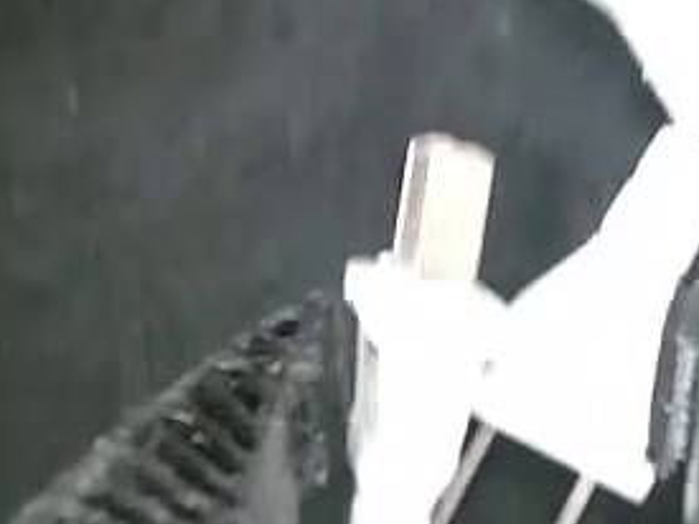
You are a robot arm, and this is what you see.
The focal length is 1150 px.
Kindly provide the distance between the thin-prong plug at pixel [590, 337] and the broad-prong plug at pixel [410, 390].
2.0 cm
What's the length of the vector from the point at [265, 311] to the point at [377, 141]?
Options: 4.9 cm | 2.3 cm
2.3 cm
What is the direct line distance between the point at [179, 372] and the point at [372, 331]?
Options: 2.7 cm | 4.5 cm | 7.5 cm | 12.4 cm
2.7 cm
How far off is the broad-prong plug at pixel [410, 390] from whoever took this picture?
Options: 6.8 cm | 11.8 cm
11.8 cm
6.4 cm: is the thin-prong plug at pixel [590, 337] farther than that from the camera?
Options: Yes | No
Yes
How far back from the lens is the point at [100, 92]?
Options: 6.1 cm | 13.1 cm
13.1 cm
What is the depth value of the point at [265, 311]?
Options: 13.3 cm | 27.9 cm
13.3 cm
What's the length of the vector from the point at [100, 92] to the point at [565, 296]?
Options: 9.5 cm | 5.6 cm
5.6 cm
